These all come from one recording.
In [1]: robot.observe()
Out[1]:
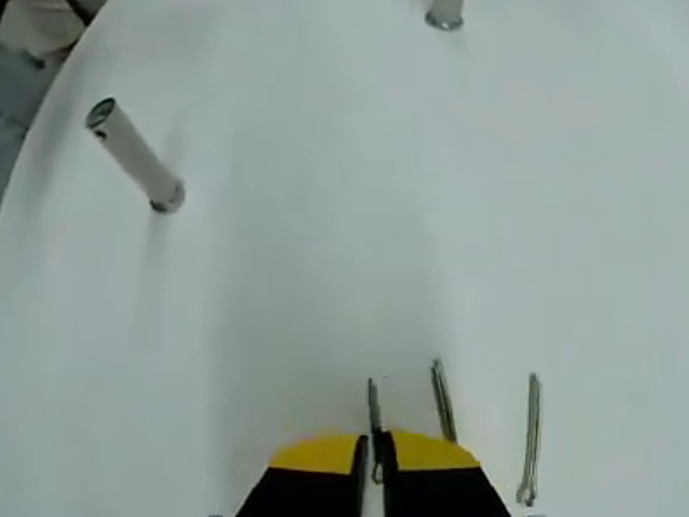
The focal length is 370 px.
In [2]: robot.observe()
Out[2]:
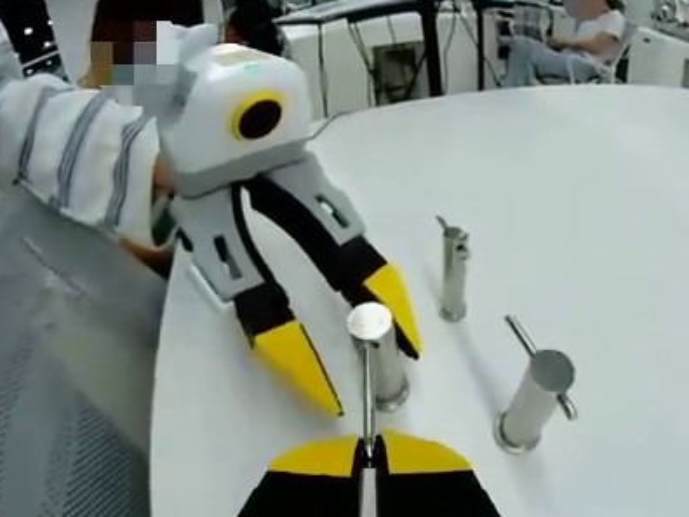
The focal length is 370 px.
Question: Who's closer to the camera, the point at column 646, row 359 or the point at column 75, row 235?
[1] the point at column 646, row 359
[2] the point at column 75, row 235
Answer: 1

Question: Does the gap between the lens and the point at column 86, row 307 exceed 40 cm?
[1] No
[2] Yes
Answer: 1

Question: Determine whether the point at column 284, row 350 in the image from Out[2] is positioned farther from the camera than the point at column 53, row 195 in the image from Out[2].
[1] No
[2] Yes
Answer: 1

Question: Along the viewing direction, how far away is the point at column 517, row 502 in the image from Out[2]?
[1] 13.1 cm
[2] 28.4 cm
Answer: 1

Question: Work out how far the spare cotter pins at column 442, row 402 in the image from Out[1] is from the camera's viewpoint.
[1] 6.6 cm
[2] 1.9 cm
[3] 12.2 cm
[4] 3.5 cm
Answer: 3

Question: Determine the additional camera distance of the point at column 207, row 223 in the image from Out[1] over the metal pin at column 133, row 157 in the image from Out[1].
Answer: 3.1 cm.

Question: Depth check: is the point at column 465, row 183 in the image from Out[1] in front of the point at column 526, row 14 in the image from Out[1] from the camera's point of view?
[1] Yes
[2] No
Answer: 1

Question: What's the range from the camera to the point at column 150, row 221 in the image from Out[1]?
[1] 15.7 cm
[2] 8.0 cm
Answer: 1

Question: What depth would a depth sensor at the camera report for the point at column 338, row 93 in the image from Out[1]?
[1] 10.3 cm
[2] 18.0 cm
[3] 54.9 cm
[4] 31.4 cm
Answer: 2

